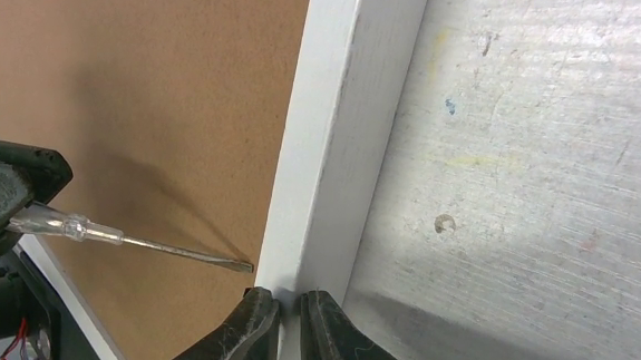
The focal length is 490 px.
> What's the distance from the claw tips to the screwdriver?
10.6cm
